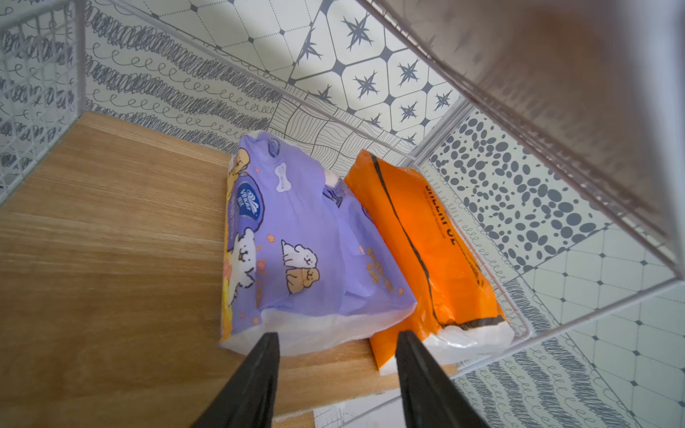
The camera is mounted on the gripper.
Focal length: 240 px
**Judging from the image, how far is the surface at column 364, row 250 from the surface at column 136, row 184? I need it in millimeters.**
~154 millimeters

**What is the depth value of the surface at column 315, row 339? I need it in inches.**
5.1 inches, roughly.

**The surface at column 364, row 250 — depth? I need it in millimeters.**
Maybe 157 millimeters.

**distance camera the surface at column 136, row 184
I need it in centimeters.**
Its depth is about 15.6 centimeters.

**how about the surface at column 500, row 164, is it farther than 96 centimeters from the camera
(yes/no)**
no

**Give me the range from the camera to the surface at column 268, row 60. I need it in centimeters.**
Around 35.6 centimeters.

